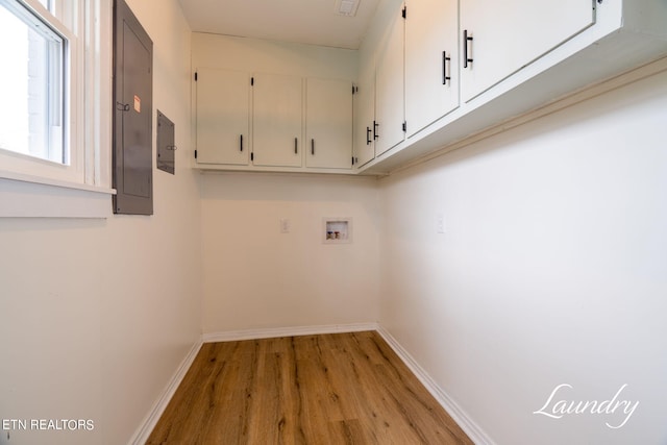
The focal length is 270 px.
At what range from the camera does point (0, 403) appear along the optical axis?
698mm

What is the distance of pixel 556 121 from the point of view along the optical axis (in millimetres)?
1047

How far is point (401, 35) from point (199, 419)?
255 centimetres

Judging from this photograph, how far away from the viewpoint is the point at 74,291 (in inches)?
37.4

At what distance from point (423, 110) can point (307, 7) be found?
4.38 ft

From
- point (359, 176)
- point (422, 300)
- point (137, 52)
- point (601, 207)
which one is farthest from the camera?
point (359, 176)

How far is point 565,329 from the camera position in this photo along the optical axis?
39.4 inches

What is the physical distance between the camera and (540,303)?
1.10 meters

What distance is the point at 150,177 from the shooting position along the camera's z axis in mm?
1487

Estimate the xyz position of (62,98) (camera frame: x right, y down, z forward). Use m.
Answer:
(-0.98, -0.45, 0.98)

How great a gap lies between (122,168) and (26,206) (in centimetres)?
53

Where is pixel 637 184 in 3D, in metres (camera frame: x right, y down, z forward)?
(0.91, -0.11, 0.81)

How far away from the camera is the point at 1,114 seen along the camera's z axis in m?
0.77

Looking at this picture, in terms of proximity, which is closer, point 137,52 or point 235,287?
point 137,52

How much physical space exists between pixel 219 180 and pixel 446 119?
6.73 ft

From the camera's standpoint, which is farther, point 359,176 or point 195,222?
point 359,176

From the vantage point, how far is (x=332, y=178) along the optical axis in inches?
107

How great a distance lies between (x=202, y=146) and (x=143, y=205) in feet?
3.42

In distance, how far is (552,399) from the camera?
1045 mm

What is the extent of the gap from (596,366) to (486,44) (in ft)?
3.85

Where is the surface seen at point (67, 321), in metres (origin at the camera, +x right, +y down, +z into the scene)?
(-0.90, 0.33, 0.91)

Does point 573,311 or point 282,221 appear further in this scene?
point 282,221

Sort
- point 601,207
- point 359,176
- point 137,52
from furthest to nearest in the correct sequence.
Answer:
point 359,176, point 137,52, point 601,207
